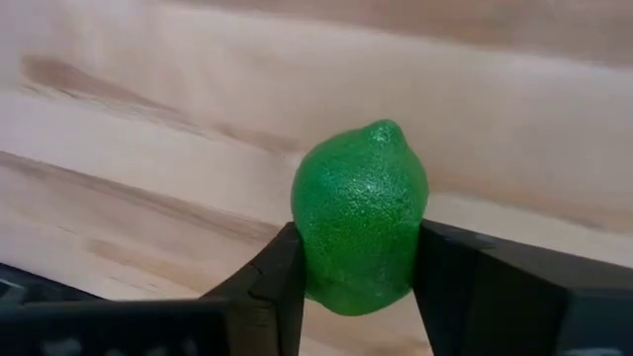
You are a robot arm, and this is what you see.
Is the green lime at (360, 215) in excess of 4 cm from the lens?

Yes

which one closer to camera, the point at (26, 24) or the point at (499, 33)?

point at (499, 33)

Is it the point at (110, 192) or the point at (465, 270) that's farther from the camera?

point at (110, 192)

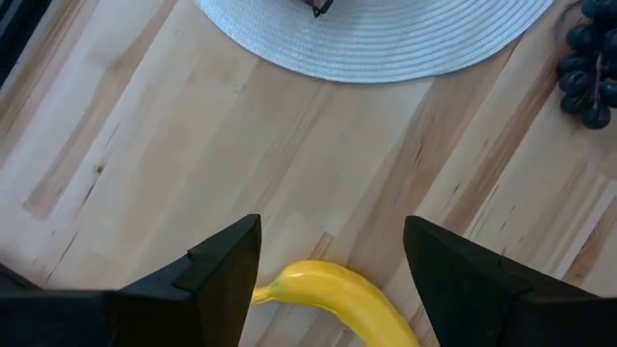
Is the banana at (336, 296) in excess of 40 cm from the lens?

No

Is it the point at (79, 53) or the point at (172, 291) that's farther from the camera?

point at (79, 53)

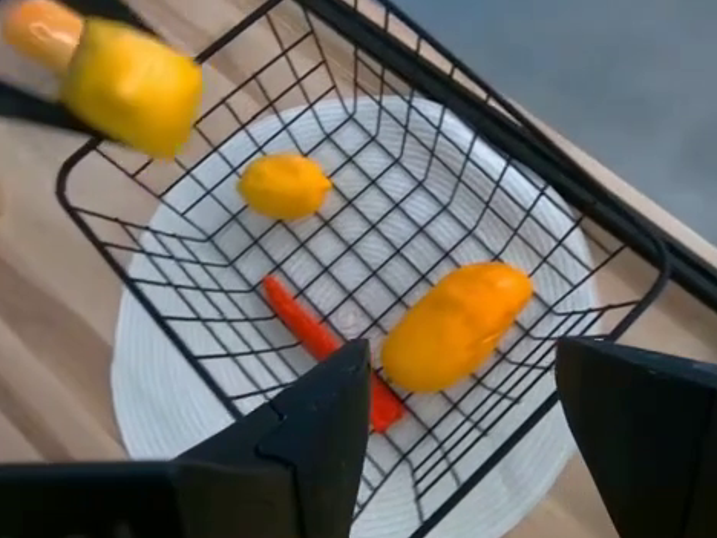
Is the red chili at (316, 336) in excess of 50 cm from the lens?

No

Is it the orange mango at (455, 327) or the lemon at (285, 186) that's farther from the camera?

lemon

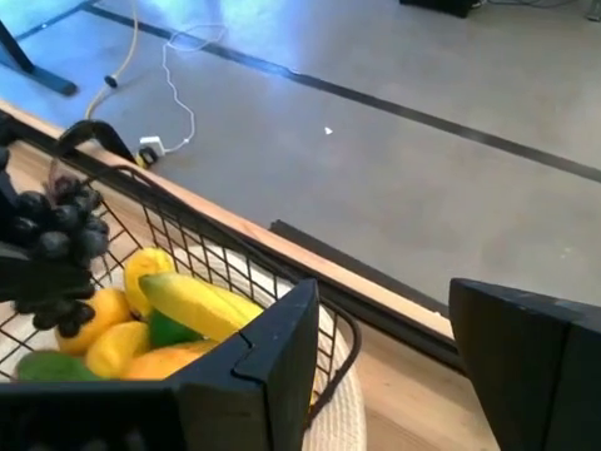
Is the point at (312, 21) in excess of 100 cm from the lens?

Yes

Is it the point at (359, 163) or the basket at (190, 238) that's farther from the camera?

point at (359, 163)

